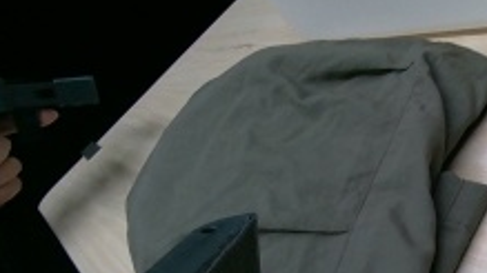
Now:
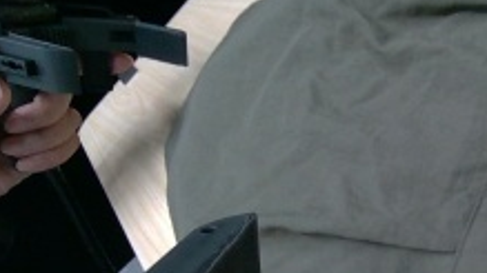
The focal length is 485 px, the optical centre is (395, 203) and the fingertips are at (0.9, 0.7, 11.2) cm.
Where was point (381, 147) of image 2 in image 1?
[298, 168]
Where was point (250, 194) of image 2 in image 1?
[199, 214]
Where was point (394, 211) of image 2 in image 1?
[306, 209]
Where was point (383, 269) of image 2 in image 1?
[297, 249]
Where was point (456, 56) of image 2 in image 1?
[353, 103]
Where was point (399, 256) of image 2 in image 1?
[308, 239]
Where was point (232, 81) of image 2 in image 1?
[187, 135]
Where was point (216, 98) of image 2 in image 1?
[174, 150]
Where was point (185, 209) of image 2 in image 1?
[145, 236]
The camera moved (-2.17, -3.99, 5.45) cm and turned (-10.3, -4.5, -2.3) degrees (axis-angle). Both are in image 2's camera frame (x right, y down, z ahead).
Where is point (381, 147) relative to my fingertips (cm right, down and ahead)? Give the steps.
In image 1: (298, 168)
Lens distortion: small
Without the rotation = (298, 168) rotated by (10.3, 4.5, 2.3) degrees = (338, 76)
Parallax in y = 76 - 147 = -71 px
Pixels from centre = 76 - 203 = -127 px
Depth = (focal length * move down - pixels from centre * move ahead) / parallax = (485 * (-3.99) - (-127) * 5.45) / (-71) = (-1935.15 - (-692.15)) / (-71) = -1243 / (-71) = 17.5 cm
Right of the camera = (x - centre x) * depth / focal length = (381 - 395) * 17.5 / 485 = -0.5 cm
Down from the camera = (y - centre y) * depth / focal length = (147 - 203) * 17.5 / 485 = -2.0 cm
From the fingertips = (right, down, depth) - fingertips = (-0.5, -2.0, 17.5) - (0.9, 0.7, 11.2) = (-1.4, -2.7, 6.3) cm
Between the fingers? no
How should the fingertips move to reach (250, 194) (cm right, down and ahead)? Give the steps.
In image 1: (199, 214)
Lens distortion: small
Without the rotation = (199, 214) rotated by (10.3, 4.5, 2.3) degrees = (241, 120)
Parallax in y = 120 - 194 = -74 px
Pixels from centre = 120 - 203 = -83 px
Depth = (focal length * move down - pixels from centre * move ahead) / parallax = (485 * (-3.99) - (-83) * 5.45) / (-74) = (-1935.15 - (-452.35)) / (-74) = -1482.8 / (-74) = 20.0 cm
Right of the camera = (x - centre x) * depth / focal length = (250 - 395) * 20.0 / 485 = -6.0 cm
Down from the camera = (y - centre y) * depth / focal length = (194 - 203) * 20.0 / 485 = -0.4 cm
From the fingertips = (right, down, depth) - fingertips = (-6.0, -0.4, 20.0) - (0.9, 0.7, 11.2) = (-6.9, -1.1, 8.8) cm
Between the fingers? no
